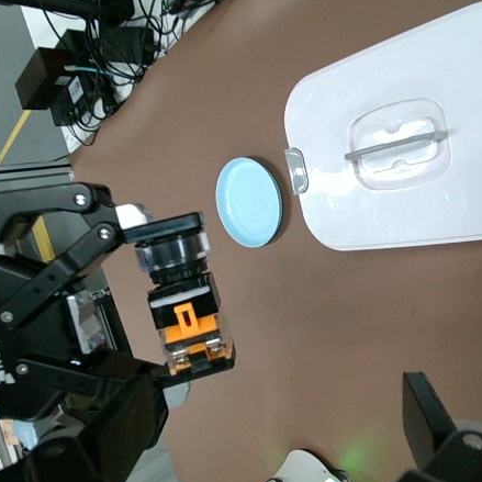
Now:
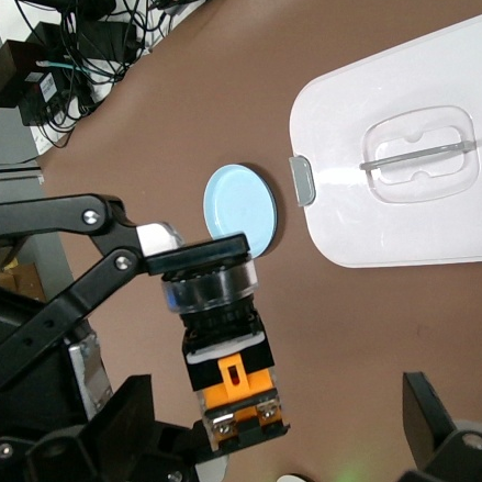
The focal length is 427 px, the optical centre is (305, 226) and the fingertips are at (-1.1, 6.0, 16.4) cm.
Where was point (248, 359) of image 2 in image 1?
[198, 306]
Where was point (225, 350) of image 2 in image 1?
[179, 298]
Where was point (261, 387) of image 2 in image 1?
[208, 328]
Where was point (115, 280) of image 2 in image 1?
[99, 246]
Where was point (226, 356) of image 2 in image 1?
[180, 302]
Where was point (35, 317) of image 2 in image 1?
[41, 273]
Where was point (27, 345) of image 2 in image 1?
[36, 293]
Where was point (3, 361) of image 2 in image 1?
[20, 304]
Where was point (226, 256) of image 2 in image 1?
[183, 229]
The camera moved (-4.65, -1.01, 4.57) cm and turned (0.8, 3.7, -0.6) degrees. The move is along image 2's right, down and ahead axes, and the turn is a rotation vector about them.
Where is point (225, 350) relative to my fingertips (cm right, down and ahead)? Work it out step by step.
In image 1: (179, 298)
Lens distortion: small
With the camera's turn undone = (179, 298) rotated by (-0.8, -3.7, 0.6) degrees = (147, 304)
Parallax in x = 147 - 225 = -78 px
Pixels from centre = 147 - 305 = -158 px
Depth = (focal length * move right - pixels from centre * move ahead) / parallax = (427 * (-4.65) - (-158) * 4.57) / (-78) = (-1985.55 - (-722.06)) / (-78) = -1263.49 / (-78) = 16.2 cm
Right of the camera = (x - centre x) * depth / focal length = (225 - 305) * 16.2 / 427 = -3.0 cm
Down from the camera = (y - centre y) * depth / focal length = (350 - 226) * 16.2 / 427 = 4.7 cm
From the fingertips = (right, down, depth) - fingertips = (-3.0, 4.7, 16.2) - (-1.1, 6.0, 16.4) = (-1.9, -1.3, -0.2) cm
Is that point where the fingertips would close? maybe
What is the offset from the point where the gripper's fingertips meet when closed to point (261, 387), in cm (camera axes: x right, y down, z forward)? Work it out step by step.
In image 1: (208, 328)
Lens distortion: small
With the camera's turn undone = (208, 328) rotated by (-0.8, -3.7, 0.6) degrees = (177, 335)
Parallax in x = 177 - 261 = -84 px
Pixels from centre = 177 - 305 = -128 px
Depth = (focal length * move right - pixels from centre * move ahead) / parallax = (427 * (-4.65) - (-128) * 4.57) / (-84) = (-1985.55 - (-584.96)) / (-84) = -1400.59 / (-84) = 16.7 cm
Right of the camera = (x - centre x) * depth / focal length = (261 - 305) * 16.7 / 427 = -1.7 cm
Down from the camera = (y - centre y) * depth / focal length = (387 - 226) * 16.7 / 427 = 6.3 cm
From the fingertips = (right, down, depth) - fingertips = (-1.7, 6.3, 16.7) - (-1.1, 6.0, 16.4) = (-0.6, 0.3, 0.3) cm
Is that point where the fingertips would close? yes
